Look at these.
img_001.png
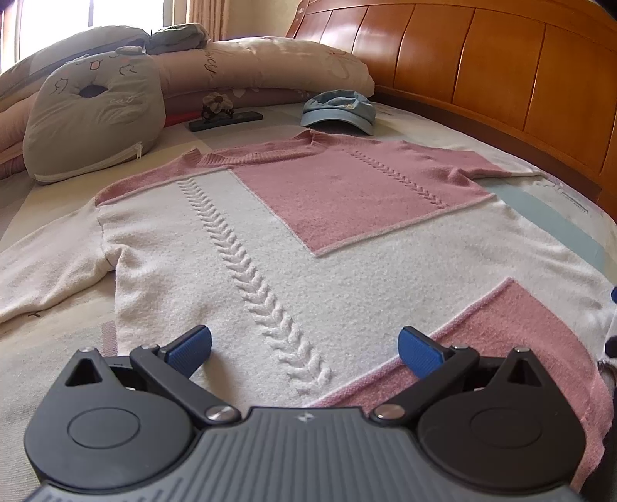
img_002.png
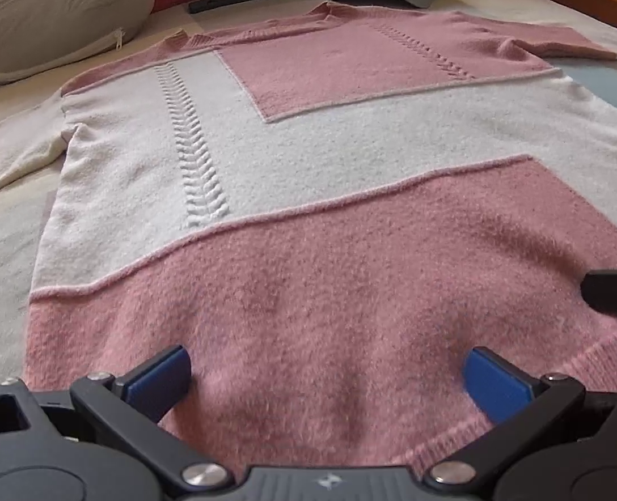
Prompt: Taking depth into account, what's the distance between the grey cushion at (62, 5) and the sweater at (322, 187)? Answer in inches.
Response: 21.7 inches.

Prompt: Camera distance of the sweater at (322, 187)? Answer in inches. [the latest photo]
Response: 8.9 inches.

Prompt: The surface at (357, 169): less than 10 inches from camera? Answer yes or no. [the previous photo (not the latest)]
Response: No.

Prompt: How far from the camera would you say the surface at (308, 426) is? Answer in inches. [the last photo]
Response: 5.3 inches.

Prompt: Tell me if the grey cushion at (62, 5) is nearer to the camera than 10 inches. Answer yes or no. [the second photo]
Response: No.

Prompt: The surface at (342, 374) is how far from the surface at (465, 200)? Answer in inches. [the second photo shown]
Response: 4.4 inches.

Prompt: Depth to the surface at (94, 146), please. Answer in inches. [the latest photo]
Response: 10.7 inches.

